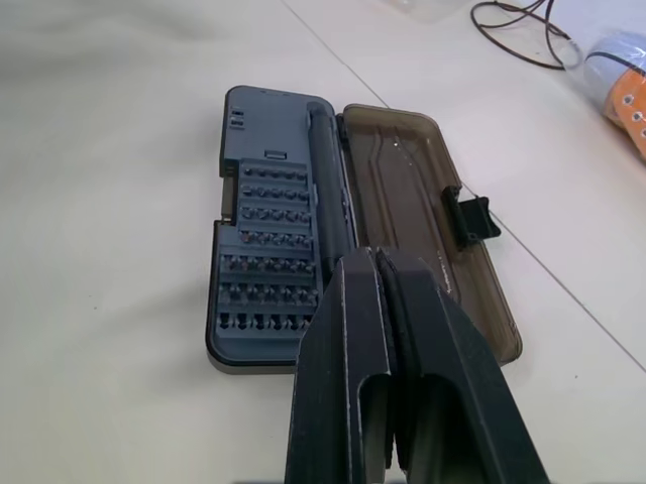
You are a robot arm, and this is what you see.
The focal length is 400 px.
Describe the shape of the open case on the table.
It is a long rectangle with rounded corners, with a lid of similar shape opened out beside it.
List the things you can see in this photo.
There is an open screwdriver bit case, a dark gripper, a thin dark cord, and a partly visible orange and white item on a pale surface.
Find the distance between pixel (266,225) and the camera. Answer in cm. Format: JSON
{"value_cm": 21.5}
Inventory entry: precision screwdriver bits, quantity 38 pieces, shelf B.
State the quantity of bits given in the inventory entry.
38 pieces
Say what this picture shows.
A dark gripper is over a pale surface, in front of an open case holding rows of small bits and a dark driver handle, with a coiled cord and an orange and white item near the corner.
